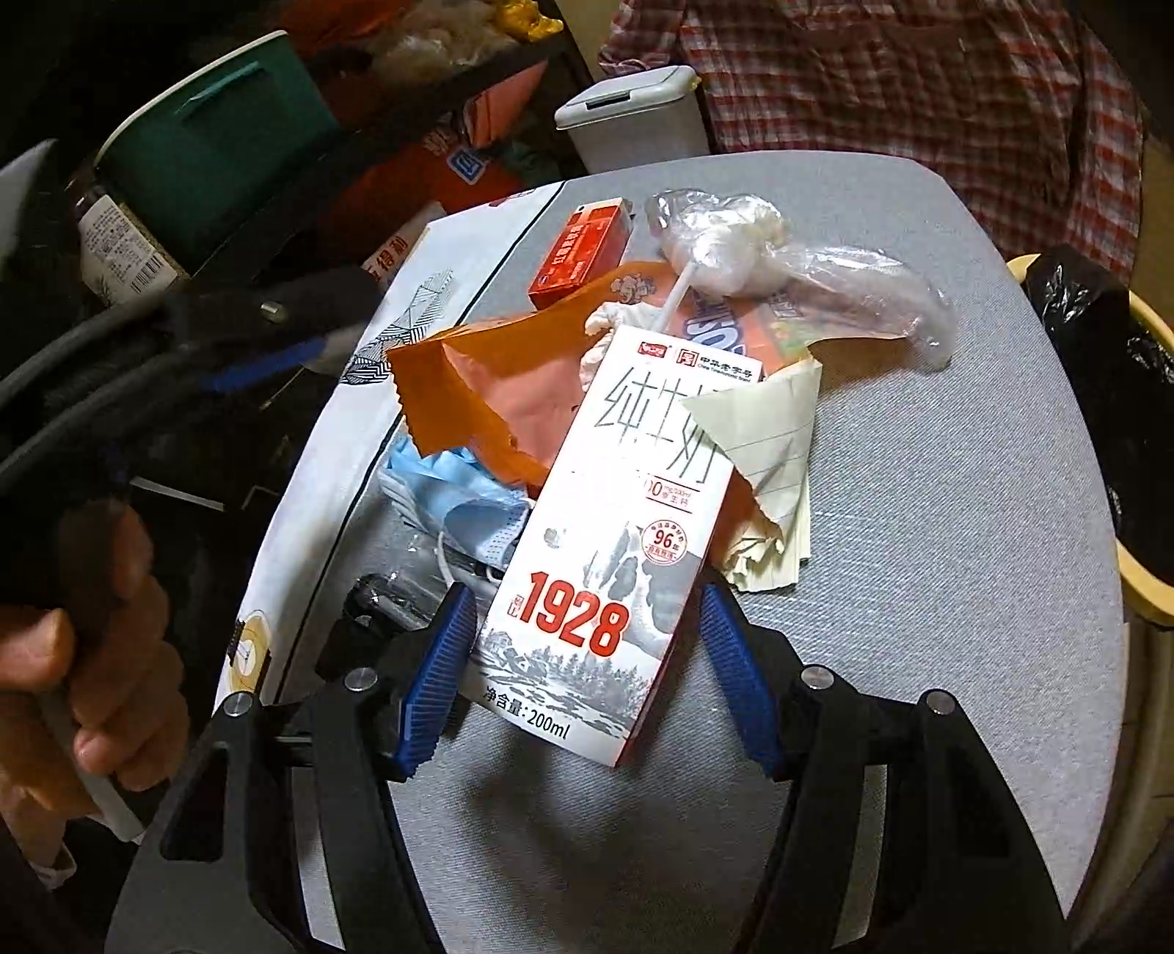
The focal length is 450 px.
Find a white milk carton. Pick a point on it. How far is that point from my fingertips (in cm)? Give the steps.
Where the fingertips would meet: pixel (590, 605), depth ≈ 12.9 cm
White milk carton: pixel (624, 514), depth ≈ 11.5 cm
Forward = object depth - fingertip depth = 11.5 - 12.9 = -1.4 cm
Right of the fingertips ≈ 0.9 cm
Down from the fingertips ≈ -2.8 cm
Distance = √(forward² + right² + down²) = √((-1.4)² + 0.9² + (-2.8)²) = 3.3 cm
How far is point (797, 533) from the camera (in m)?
0.13
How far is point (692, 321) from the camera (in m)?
0.18
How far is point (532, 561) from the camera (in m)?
0.12
